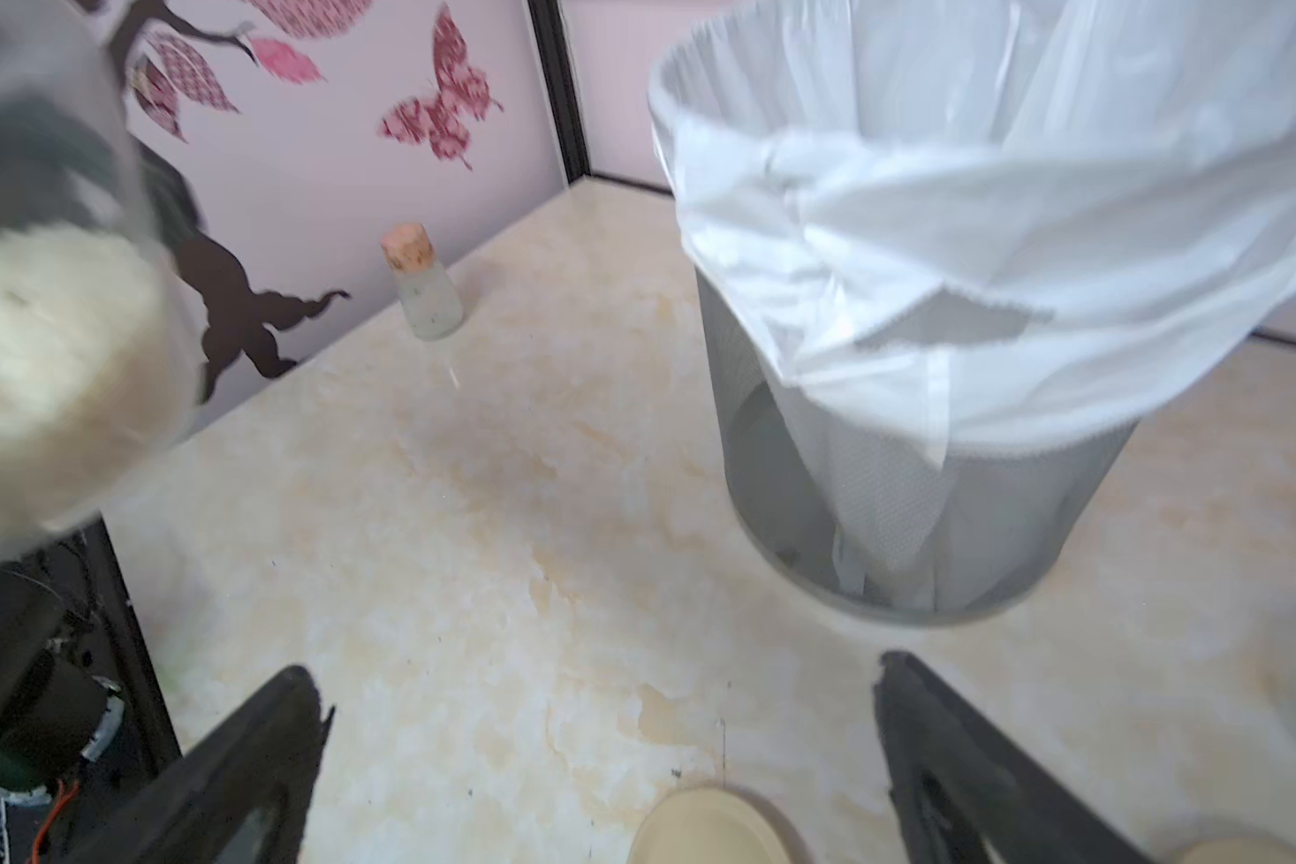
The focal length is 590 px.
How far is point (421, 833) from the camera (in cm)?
32.7
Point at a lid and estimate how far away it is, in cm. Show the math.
Position in the image: (710, 856)
Edge pixels: (632, 846), (784, 846)
Apparent size = 784 − 632 = 152 px
Physical size ≈ 7.6 cm
Distance = focal length × physical size / apparent size = 590 × 7.6 / 152 = 29.5 cm
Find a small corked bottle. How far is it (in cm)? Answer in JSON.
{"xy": [428, 293], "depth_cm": 64.8}
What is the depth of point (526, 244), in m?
0.802
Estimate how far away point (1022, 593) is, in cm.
35.4
